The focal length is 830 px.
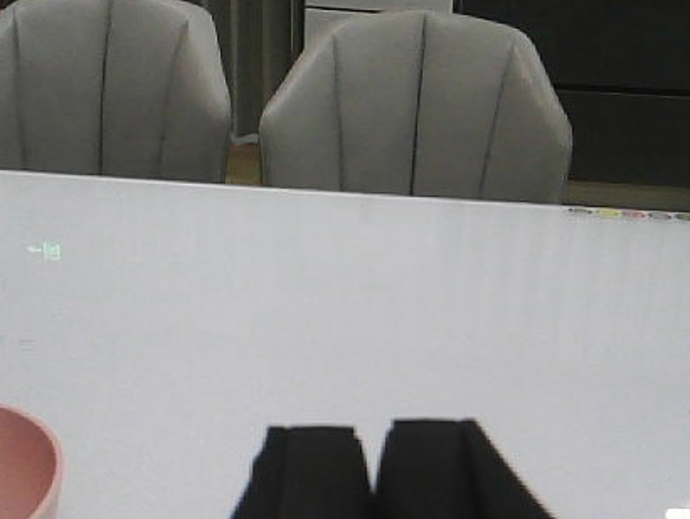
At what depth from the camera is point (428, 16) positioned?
1.325 m

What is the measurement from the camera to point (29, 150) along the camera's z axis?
4.498 feet

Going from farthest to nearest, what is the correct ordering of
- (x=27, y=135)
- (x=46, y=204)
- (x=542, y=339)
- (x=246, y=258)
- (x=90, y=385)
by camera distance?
1. (x=27, y=135)
2. (x=46, y=204)
3. (x=246, y=258)
4. (x=542, y=339)
5. (x=90, y=385)

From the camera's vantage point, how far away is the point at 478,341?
0.591 metres

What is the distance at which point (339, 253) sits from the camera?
2.432 feet

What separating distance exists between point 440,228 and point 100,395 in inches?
16.15

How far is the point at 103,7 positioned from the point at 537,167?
0.753 meters

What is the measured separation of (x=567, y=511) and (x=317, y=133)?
0.922 meters

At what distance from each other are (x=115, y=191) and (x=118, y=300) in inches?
11.08

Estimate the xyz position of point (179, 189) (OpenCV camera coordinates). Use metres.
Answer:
(-0.179, -0.076, 0.900)

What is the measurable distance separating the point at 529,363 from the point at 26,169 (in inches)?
41.62

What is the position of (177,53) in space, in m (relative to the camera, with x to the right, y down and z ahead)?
(-0.266, -0.328, 1.325)

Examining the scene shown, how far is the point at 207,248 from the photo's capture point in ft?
2.430

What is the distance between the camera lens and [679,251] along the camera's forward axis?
781 mm

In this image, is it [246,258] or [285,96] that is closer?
[246,258]

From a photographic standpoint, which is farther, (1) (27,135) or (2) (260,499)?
(1) (27,135)

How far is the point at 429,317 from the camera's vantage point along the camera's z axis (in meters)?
0.626

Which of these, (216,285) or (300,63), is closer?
(216,285)

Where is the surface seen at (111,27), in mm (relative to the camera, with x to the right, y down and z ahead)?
(-383, -381, 1374)

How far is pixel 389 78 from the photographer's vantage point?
1307 millimetres

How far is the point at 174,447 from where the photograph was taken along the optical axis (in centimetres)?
45.6

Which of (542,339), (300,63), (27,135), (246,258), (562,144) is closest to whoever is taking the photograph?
(542,339)

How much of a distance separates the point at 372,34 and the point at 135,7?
1.299ft
